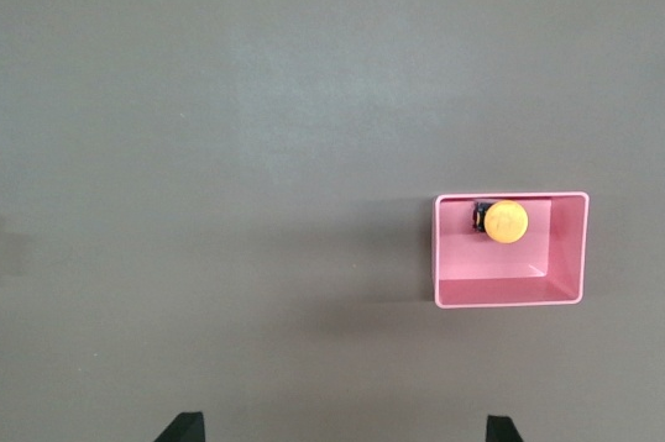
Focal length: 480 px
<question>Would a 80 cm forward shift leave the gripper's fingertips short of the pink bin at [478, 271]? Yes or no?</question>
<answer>no</answer>
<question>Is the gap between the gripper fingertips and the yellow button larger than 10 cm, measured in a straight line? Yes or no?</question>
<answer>yes</answer>
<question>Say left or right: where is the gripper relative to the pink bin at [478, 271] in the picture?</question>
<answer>left</answer>
